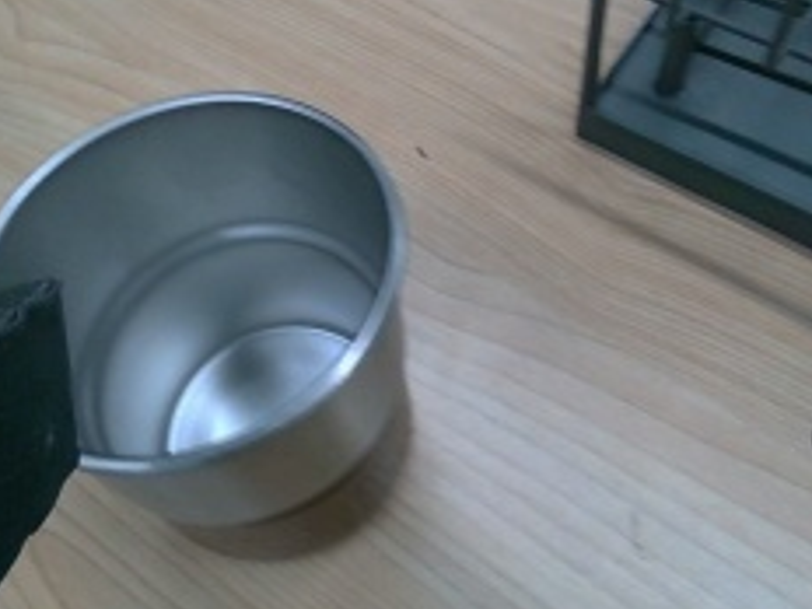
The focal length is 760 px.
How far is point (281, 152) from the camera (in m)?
0.16
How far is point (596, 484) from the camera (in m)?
0.18
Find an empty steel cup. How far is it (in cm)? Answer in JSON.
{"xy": [218, 302], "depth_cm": 19.8}
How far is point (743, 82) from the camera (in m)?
0.22
